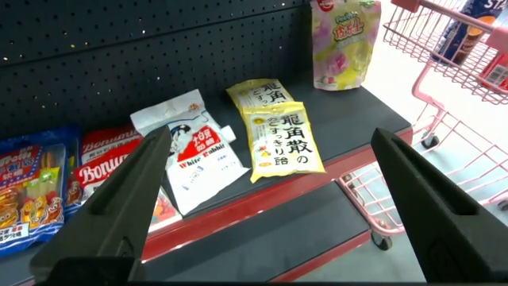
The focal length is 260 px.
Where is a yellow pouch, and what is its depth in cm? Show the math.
Location: (284, 154)
Endpoints: (250, 144), (312, 135)
Size in pixels = sqrt((312 - 250)**2 + (144 - 135)**2) = 63 px
Physical size ~ 12.1 cm
Distance from the camera = focal length * physical size / size in pixels = 260 * 12.1 / 63 = 49.9 cm
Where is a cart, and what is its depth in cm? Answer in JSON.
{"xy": [482, 169], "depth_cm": 115.7}
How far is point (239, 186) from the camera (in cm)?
44.9
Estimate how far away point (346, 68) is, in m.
0.604
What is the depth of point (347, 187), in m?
0.879
